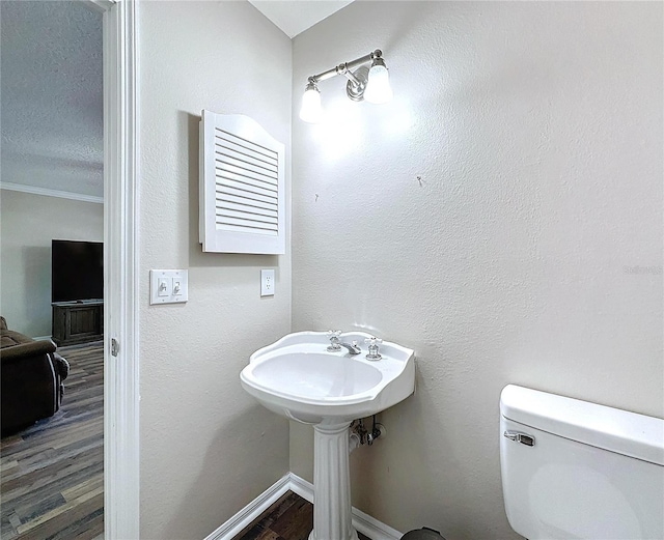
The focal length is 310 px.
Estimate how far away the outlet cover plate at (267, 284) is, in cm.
144.3
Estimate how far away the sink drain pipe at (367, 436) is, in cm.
124.8
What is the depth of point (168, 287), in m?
1.08
